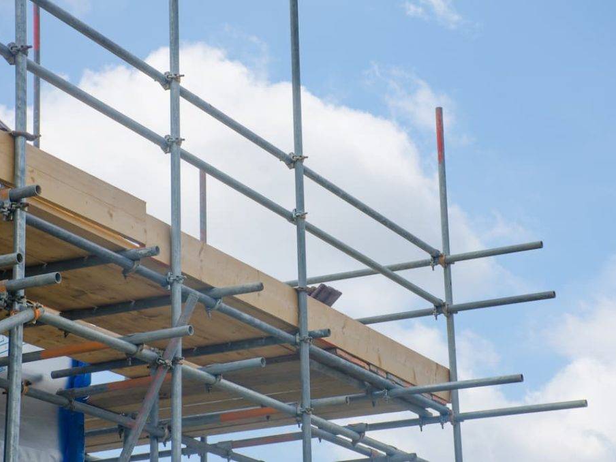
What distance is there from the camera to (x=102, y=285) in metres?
14.5

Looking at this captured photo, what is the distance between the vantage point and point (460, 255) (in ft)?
72.4

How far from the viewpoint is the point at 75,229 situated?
42.5 feet

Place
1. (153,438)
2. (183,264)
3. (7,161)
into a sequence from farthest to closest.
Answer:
1. (153,438)
2. (183,264)
3. (7,161)

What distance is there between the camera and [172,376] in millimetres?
14423

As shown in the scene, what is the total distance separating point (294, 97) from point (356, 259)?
5.48 feet

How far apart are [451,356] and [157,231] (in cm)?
774

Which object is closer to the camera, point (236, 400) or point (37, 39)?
point (37, 39)

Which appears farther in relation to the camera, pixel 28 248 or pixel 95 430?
pixel 95 430

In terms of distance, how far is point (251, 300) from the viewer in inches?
628

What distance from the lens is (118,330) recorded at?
1617 cm

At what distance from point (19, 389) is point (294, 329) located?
232 inches

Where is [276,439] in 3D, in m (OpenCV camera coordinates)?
(-0.29, 1.92, 21.92)

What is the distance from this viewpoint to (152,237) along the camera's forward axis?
14173mm

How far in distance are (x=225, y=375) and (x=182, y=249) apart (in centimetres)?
360

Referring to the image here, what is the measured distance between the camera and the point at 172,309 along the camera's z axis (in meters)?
14.3

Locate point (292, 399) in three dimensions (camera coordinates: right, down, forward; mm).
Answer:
(-131, 1441, 20313)

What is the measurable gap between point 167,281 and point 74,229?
1464 mm

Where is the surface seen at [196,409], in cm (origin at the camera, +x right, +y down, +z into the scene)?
(-94, 151, 2008)

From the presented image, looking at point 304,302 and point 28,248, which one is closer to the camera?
point 28,248

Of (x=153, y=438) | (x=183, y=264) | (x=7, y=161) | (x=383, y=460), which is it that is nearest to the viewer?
(x=7, y=161)

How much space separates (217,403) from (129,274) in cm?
571

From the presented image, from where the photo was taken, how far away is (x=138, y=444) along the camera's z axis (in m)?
22.5
